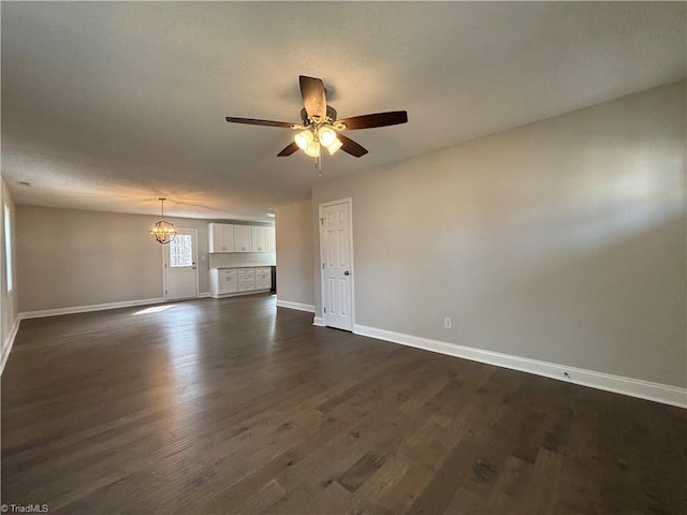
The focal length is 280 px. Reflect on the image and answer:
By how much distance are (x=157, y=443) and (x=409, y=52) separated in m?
3.08

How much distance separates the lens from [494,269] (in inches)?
122

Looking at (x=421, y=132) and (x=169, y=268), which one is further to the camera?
(x=169, y=268)

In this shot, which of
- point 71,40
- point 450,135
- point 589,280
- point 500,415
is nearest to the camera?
point 71,40

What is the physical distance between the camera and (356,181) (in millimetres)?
4383

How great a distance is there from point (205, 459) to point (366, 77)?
2.77 metres

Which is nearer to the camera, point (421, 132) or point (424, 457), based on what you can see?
point (424, 457)

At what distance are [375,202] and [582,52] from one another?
2.62 m

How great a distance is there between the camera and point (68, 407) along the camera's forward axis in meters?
2.41

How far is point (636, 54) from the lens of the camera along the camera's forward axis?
6.23 feet

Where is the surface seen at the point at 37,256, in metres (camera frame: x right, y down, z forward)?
(-6.77, -0.01, 6.17)

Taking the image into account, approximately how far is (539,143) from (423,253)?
1672mm

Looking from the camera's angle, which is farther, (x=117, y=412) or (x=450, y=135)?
(x=450, y=135)

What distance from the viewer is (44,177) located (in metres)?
4.11

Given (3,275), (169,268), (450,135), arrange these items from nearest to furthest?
(450,135) < (3,275) < (169,268)

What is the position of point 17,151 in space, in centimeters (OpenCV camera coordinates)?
(-368, -120, 316)

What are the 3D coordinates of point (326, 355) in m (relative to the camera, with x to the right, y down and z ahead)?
(-0.21, 1.24, 3.54)

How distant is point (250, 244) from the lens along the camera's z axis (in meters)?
9.51

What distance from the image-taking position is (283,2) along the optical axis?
1419 mm

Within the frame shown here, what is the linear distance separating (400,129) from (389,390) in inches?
101

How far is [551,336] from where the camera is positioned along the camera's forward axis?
9.12 feet

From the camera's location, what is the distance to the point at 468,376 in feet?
9.43

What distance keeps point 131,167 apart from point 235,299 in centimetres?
499
